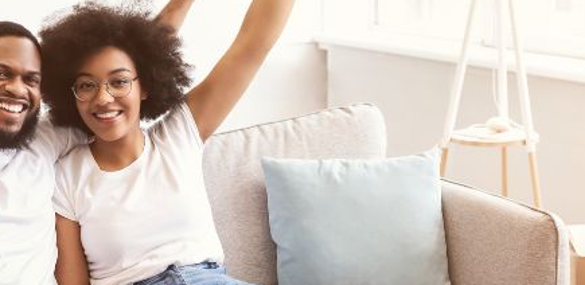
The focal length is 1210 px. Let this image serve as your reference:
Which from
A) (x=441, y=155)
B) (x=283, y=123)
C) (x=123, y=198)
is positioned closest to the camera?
(x=123, y=198)

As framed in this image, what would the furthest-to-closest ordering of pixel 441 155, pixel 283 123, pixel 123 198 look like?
pixel 441 155 > pixel 283 123 > pixel 123 198

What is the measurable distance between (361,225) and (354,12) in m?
2.59

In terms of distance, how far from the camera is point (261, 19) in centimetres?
251

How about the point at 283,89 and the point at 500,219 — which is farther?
the point at 283,89

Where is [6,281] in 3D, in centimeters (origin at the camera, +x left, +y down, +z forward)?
(50, 24, 209)

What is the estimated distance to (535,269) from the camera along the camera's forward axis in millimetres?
2341

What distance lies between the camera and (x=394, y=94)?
4.50 m

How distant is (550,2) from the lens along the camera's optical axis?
13.1 feet

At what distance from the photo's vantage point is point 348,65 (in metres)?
4.82

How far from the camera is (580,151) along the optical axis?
363cm

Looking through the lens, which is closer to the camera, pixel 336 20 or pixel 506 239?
pixel 506 239

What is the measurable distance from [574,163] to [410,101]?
881 mm

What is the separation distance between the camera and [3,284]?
6.83 ft

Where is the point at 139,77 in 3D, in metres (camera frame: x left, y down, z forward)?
(0.31, -0.13, 2.43)

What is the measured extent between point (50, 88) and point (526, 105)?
5.06 ft

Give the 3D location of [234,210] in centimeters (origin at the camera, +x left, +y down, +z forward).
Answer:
(12, 15, 259)

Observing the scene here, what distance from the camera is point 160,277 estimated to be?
2.22 meters

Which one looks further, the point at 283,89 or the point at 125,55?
the point at 283,89

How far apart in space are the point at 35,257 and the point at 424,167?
2.96ft

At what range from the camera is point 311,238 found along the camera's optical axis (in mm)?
2508

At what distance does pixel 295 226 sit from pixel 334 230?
0.27ft

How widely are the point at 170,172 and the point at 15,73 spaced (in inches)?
13.9
